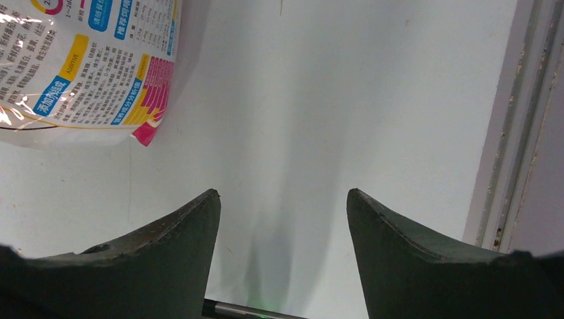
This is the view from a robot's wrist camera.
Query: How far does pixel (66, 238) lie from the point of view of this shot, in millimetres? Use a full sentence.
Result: The camera sees pixel (66, 238) at a depth of 417 millimetres.
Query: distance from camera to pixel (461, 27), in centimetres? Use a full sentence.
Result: From where the picture was taken, pixel (461, 27) is about 30.4 centimetres away.
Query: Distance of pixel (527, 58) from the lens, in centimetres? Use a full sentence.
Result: From the lens, pixel (527, 58) is about 30.4 centimetres away.
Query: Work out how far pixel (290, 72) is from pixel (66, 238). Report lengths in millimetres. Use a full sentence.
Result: The actual distance between pixel (290, 72) and pixel (66, 238) is close to 396 millimetres.
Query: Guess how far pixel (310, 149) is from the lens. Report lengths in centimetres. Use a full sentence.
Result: In this image, the depth of pixel (310, 149) is roughly 34.7 centimetres.
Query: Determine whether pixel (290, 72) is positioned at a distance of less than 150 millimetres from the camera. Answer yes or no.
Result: No
